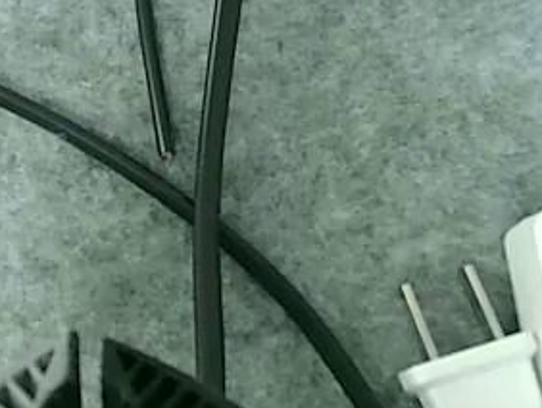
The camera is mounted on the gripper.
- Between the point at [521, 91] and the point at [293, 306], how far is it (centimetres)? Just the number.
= 5.8
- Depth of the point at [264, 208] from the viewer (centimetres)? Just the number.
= 16.2
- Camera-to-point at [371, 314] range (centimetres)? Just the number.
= 16.1
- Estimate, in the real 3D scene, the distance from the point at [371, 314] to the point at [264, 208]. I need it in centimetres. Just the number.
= 2.7
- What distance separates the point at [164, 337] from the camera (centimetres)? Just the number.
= 15.7
